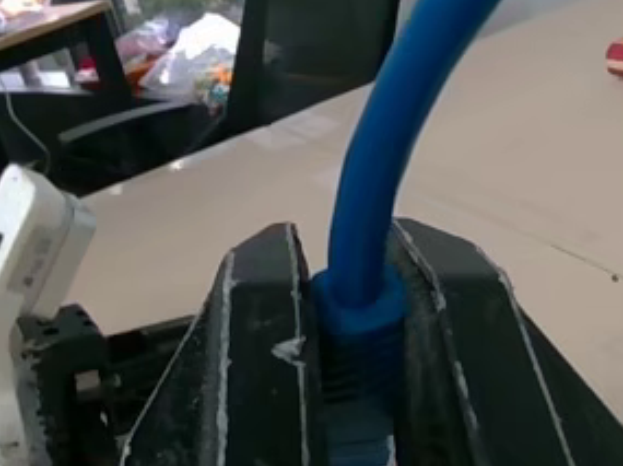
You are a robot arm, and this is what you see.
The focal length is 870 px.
In the real scene, the spot at (119,386) and the spot at (311,348) are separated by 226 mm, point to point.
Going straight from the spot at (175,399) to the spot at (516,318) covers 30 mm.
Between the spot at (119,386) and the spot at (530,364), the one lying at greater depth is the spot at (119,386).
